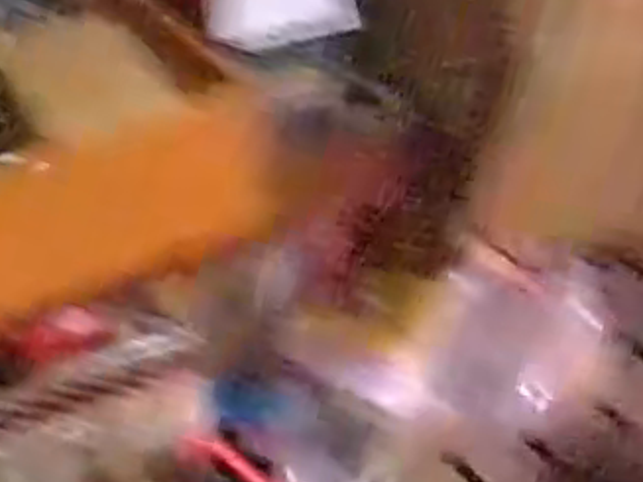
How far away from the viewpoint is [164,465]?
0.713 metres

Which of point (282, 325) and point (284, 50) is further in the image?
point (282, 325)

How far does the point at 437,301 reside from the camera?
87.3 cm

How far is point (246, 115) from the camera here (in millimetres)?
513

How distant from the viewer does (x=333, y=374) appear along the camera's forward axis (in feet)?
2.796

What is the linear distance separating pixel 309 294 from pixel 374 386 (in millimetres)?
81

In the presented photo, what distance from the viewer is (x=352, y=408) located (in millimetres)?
846

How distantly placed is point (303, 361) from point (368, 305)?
6.2cm

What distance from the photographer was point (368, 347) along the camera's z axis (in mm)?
862

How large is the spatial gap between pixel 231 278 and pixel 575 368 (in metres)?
0.251

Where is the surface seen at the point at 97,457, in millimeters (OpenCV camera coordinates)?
(-128, 124, 676)

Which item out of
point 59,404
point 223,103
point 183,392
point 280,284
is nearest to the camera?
point 223,103

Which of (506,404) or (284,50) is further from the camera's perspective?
(506,404)

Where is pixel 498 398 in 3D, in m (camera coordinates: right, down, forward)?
(0.121, 0.109, 0.848)

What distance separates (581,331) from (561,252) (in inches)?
2.29

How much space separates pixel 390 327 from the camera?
2.845 feet

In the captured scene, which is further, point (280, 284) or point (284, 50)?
point (280, 284)

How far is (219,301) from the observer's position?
0.854 meters

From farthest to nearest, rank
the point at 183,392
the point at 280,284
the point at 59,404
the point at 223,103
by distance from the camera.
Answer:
the point at 280,284, the point at 183,392, the point at 59,404, the point at 223,103

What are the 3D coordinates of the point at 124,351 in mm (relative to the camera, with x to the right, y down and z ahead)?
(-120, 67, 726)

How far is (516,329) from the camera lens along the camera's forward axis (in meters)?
0.857

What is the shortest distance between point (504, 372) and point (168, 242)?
0.408 metres

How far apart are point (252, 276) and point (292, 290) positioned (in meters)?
0.030
